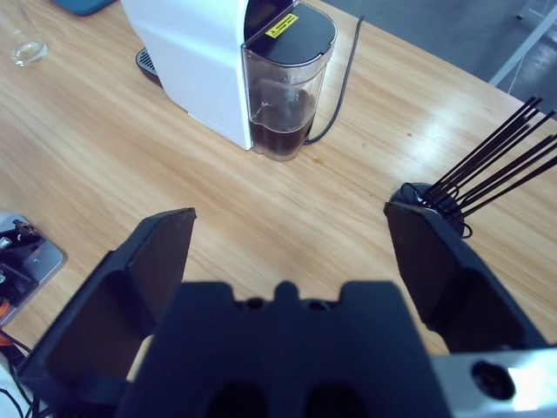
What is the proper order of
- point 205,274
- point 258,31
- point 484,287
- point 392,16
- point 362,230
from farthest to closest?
point 392,16 → point 362,230 → point 205,274 → point 258,31 → point 484,287

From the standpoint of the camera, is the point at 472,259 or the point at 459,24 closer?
the point at 472,259

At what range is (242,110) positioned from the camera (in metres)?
0.337

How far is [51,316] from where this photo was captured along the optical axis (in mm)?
309

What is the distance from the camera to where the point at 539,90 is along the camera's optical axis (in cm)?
162.4

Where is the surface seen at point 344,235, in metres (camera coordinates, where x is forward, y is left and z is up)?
(0.375, -0.085, -0.020)

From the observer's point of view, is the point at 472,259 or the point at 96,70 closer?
the point at 472,259

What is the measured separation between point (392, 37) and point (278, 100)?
42.4 centimetres

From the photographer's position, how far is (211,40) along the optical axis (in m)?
0.276

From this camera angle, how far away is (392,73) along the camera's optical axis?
0.506 meters

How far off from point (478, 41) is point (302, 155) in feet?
7.463

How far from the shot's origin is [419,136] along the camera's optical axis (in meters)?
0.452

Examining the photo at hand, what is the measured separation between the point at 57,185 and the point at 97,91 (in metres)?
0.188

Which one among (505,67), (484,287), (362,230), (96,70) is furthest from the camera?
(505,67)

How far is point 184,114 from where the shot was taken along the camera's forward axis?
438 mm

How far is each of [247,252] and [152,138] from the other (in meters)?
0.247

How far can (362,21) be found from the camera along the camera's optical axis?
560 mm

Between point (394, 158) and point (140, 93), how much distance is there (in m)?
0.452

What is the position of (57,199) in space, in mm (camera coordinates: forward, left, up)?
(366, 327, 31)

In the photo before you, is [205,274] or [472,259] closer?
[472,259]

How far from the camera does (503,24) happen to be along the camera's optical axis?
1.927 meters

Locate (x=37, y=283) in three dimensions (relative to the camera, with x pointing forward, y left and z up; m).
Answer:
(0.316, 0.311, -0.078)

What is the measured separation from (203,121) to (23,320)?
362 millimetres
